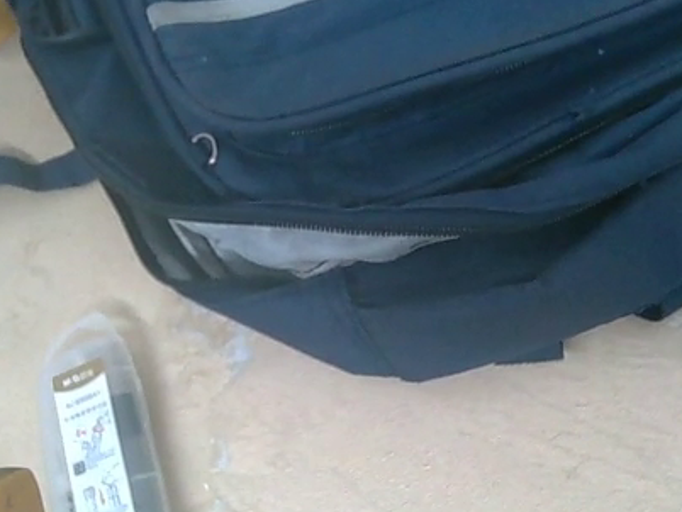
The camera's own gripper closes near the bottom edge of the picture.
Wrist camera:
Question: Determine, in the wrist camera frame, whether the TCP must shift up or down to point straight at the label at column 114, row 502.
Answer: down

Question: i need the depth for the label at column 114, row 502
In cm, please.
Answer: ~25.9 centimeters

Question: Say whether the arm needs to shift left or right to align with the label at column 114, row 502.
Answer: left

